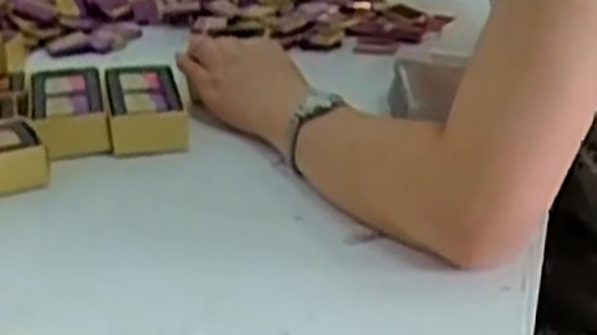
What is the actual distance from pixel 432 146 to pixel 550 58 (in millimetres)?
85

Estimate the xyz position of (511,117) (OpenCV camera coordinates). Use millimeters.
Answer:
(122, -28, 555)

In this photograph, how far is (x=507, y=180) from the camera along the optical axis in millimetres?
555

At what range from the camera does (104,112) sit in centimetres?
70.8

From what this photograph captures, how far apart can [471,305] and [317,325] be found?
0.282 feet

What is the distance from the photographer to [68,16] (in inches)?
39.33

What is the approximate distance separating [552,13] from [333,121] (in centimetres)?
16.0

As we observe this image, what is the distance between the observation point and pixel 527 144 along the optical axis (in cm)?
55.9

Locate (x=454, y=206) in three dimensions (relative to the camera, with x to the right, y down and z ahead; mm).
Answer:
(90, 23, 560)

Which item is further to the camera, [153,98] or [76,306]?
[153,98]

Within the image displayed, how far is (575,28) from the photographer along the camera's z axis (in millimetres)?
571

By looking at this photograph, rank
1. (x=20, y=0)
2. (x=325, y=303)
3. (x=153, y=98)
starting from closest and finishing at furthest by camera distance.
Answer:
(x=325, y=303) → (x=153, y=98) → (x=20, y=0)

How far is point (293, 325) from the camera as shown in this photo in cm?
51.8

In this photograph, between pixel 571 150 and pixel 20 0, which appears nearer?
pixel 571 150

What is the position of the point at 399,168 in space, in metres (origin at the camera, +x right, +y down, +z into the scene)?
(0.061, 0.001, 0.583)

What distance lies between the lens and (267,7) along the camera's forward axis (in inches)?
39.64

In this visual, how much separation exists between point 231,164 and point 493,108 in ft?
0.737

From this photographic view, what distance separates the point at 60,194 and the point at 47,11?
0.398 meters

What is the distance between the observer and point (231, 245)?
0.598 metres

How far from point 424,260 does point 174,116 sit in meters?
0.237

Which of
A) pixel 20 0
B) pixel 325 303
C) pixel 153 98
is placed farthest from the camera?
pixel 20 0

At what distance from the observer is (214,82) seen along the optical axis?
0.758 m

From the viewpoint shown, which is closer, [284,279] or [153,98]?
[284,279]
